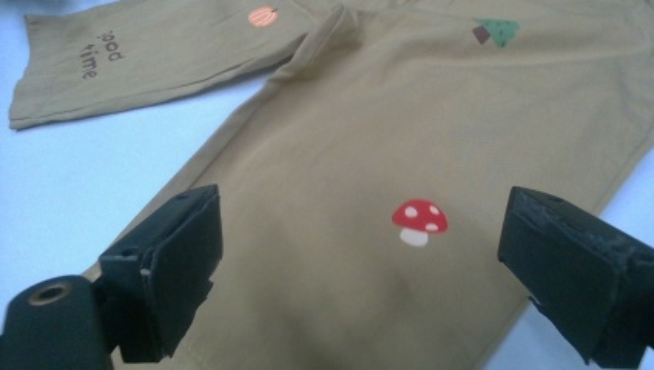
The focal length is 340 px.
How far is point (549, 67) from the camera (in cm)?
20.5
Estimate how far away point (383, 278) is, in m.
0.136
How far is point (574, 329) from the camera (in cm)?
6.9
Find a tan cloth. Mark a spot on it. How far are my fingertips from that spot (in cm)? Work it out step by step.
Where the fingertips would meet: at (353, 204), depth ≈ 11.2 cm
Tan cloth: at (404, 113), depth ≈ 19.2 cm
Forward = object depth - fingertip depth = 19.2 - 11.2 = 8.0 cm
Right of the fingertips ≈ 3.6 cm
Down from the fingertips ≈ -4.7 cm
Straight-line distance = sqrt(forward^2 + right^2 + down^2) = sqrt(8.0^2 + 3.6^2 + (-4.7)^2) = 10.0 cm
